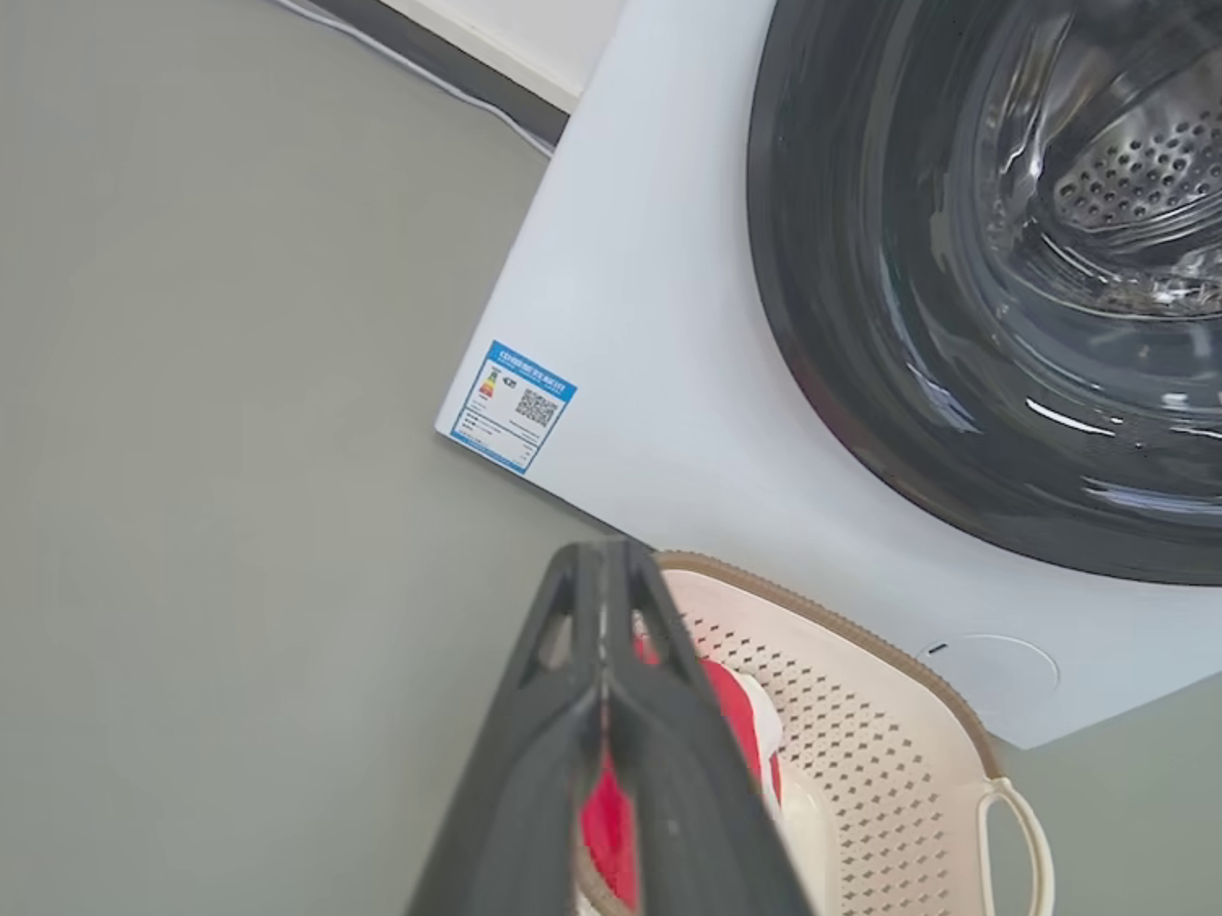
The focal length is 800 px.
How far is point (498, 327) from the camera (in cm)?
54.8
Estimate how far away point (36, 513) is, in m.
0.491
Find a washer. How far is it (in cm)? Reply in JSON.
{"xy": [1076, 303], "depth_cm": 44.3}
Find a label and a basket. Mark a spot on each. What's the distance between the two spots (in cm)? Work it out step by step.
Label: at (519, 397), depth ≈ 58.7 cm
Basket: at (895, 783), depth ≈ 53.7 cm
Gap in the image plane ≈ 37.1 cm
Depth gap = 58.7 - 53.7 = 5.0 cm
Distance = √(gap in the image plane² + depth gap²) = √(37.1² + 5.0²) = 37.4 cm
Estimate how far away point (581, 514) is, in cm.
66.7
